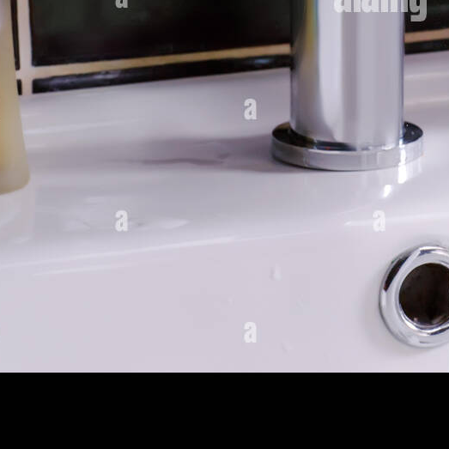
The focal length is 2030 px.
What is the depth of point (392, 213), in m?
0.72
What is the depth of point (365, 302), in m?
0.71
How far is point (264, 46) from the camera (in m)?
0.82
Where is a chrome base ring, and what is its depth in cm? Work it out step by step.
Position in the image: (343, 152)
Opposite edges: (272, 150), (421, 152)
Span in pixels = sqrt((421 - 272)^2 + (152 - 150)^2) = 149 px
True span ≈ 5.5 cm
Distance from the camera = focal length * true span / span in pixels = 2030 * 5.5 / 149 = 74.9 cm
